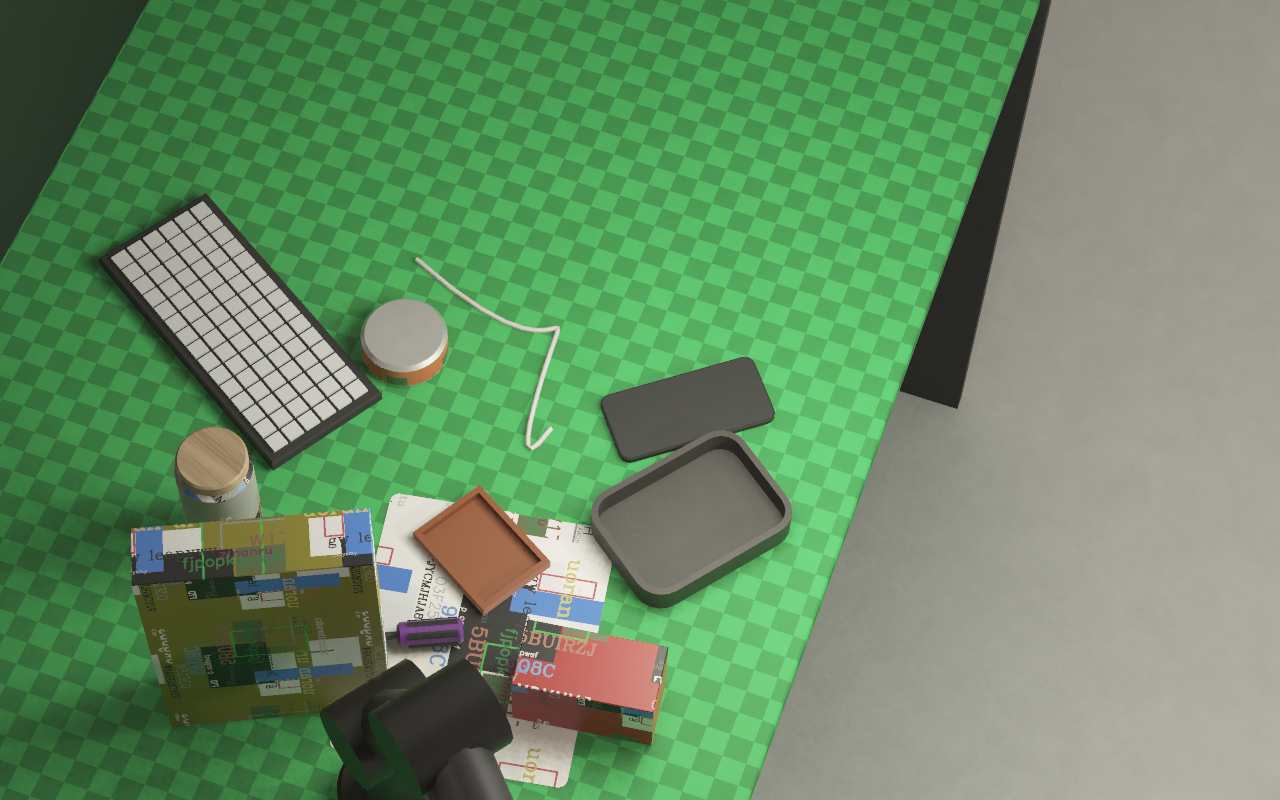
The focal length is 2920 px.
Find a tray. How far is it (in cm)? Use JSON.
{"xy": [481, 549], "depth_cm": 276.6}
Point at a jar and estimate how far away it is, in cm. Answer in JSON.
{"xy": [216, 477], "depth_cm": 263.0}
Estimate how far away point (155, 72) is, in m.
3.048
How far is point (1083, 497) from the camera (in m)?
3.820
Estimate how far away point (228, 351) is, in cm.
285.6
